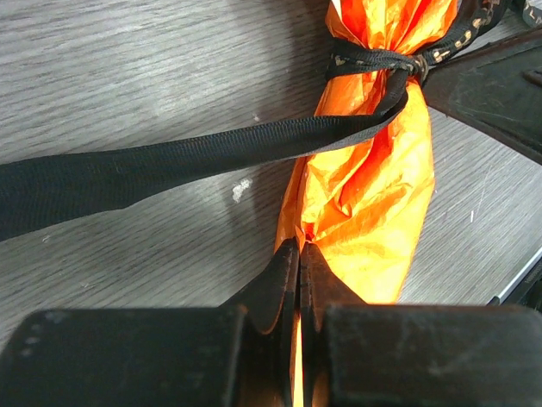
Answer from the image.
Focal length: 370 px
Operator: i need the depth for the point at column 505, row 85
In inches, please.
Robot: Looks like 4.8 in.
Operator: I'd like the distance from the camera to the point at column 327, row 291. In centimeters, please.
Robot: 9.0 cm, roughly.
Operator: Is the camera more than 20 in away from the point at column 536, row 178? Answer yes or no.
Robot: no
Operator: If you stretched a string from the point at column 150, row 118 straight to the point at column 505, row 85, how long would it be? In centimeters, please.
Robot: That's roughly 12.1 cm.
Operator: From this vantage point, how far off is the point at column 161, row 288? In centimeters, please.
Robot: The camera is 13.5 cm from the point at column 161, row 288.
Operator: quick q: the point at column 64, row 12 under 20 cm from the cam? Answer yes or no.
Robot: yes
